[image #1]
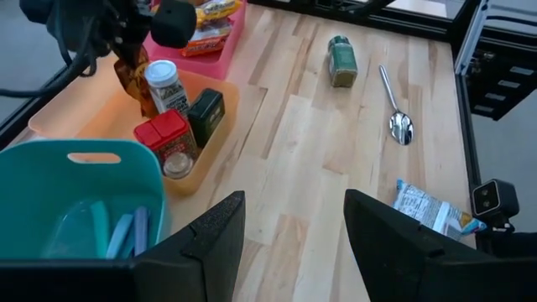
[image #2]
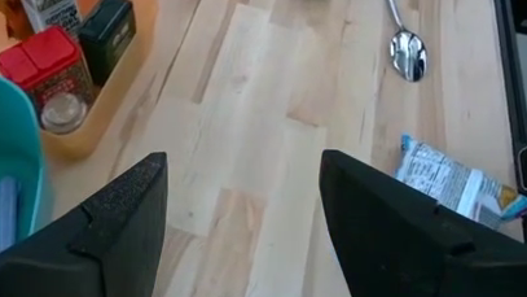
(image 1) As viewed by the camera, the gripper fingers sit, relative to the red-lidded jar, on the right.
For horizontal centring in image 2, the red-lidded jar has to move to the right.
